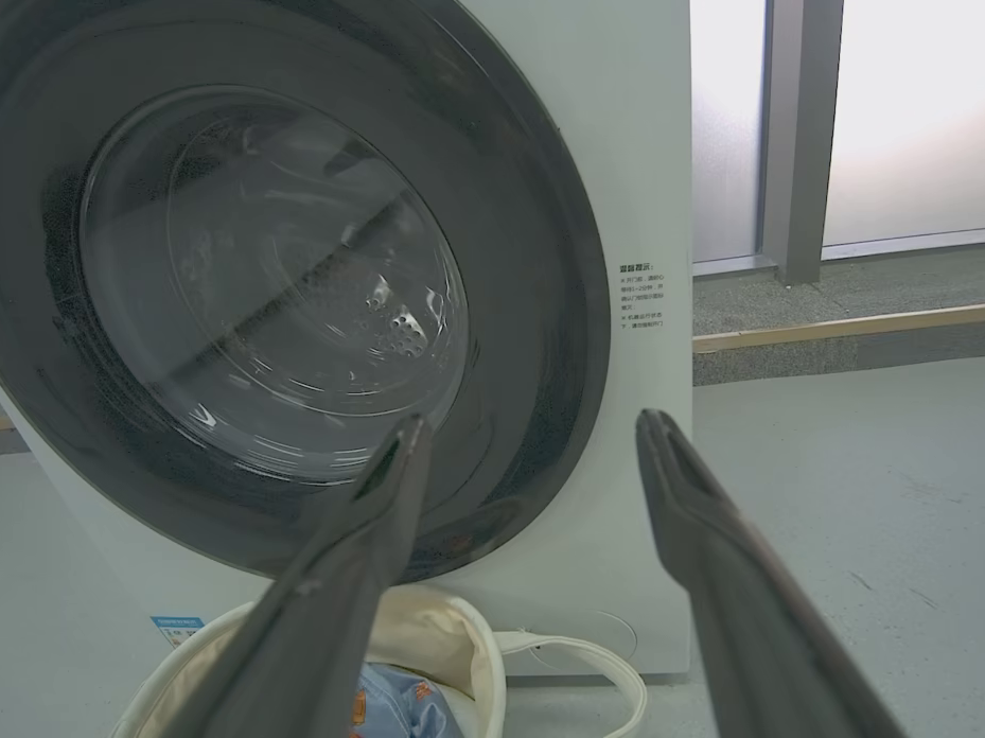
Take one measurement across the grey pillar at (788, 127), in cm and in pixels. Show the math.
Physical size: about 15.6 cm
Opposite edges: (763, 126), (833, 130)
Size in pixels = sqrt((833 - 763)^2 + (130 - 126)^2) = 70 px
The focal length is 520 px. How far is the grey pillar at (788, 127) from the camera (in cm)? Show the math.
Depth = focal length * physical size / size in pixels = 520 * 15.6 / 70 = 115.9 cm
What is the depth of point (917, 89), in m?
1.151
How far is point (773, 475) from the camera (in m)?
0.846
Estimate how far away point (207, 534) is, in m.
0.450
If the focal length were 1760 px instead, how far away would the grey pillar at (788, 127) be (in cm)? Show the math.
Depth = focal length * physical size / size in pixels = 1760 * 15.6 / 70 = 392.2 cm
